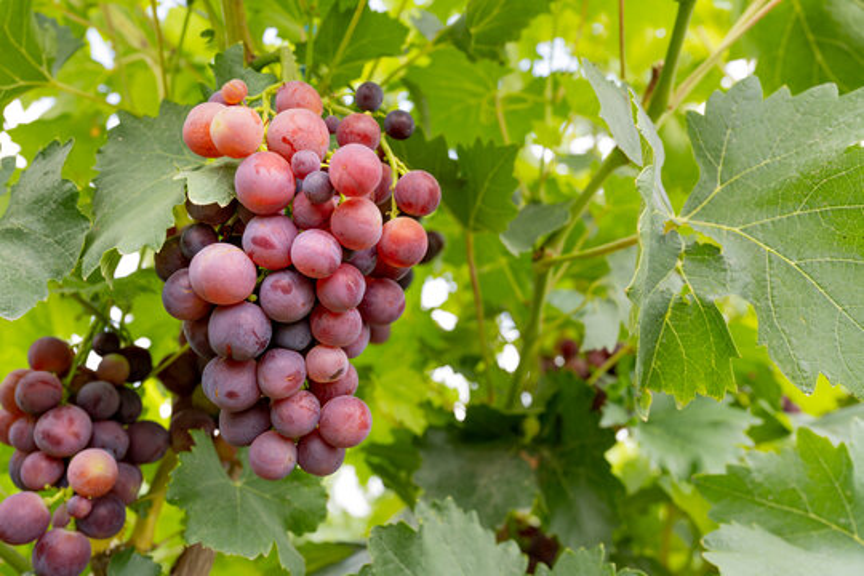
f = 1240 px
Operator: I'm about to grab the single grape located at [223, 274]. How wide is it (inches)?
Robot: It measures about 0.9 inches.
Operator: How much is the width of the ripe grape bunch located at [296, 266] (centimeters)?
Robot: roughly 9.1 centimeters
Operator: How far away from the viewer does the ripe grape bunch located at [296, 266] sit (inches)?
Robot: Roughly 17.2 inches from the viewpoint.
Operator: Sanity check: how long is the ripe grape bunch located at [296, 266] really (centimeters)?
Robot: Around 14.1 centimeters long.
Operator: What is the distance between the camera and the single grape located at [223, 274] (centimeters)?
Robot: It's 42.8 centimeters away.
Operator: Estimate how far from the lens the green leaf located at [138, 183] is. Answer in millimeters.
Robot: It's 481 millimeters away.
